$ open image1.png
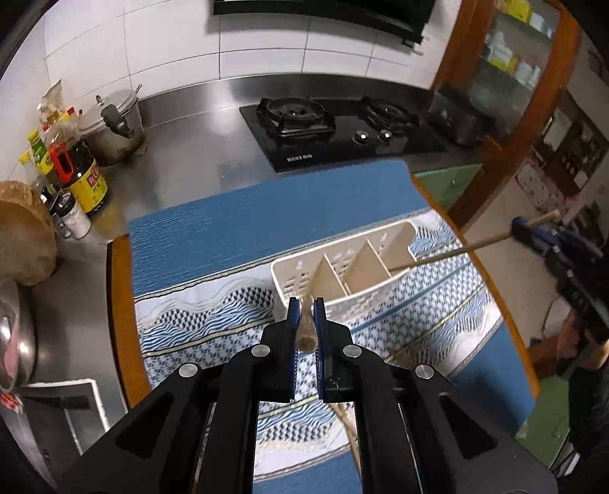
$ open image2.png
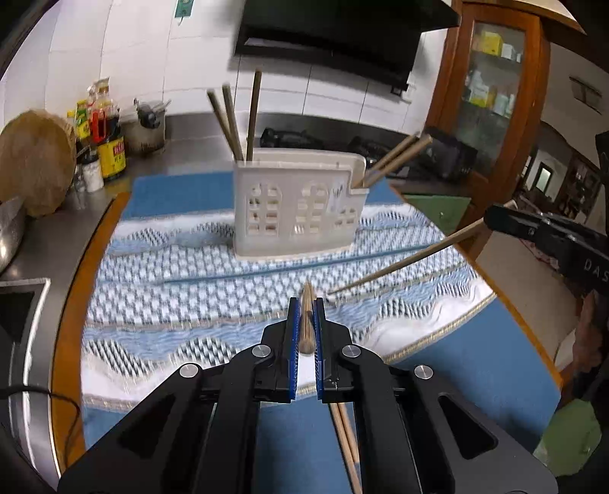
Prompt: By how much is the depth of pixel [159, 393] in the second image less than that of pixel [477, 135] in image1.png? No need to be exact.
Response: 29 inches.

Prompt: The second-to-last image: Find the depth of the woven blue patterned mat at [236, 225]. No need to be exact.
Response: 17 inches.

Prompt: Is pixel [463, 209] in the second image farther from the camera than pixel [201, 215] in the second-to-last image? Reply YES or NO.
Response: YES.

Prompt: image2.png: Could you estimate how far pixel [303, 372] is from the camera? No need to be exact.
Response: 9 inches.

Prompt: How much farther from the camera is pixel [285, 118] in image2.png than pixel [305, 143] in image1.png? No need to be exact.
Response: 13 inches.

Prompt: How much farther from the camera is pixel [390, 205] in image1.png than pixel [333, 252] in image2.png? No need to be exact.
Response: 5 inches.

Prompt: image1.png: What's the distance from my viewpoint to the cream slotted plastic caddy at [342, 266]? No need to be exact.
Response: 12 inches.

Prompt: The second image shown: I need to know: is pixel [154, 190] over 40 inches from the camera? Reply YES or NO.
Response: NO.

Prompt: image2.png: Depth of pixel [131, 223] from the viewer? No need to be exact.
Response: 14 inches.

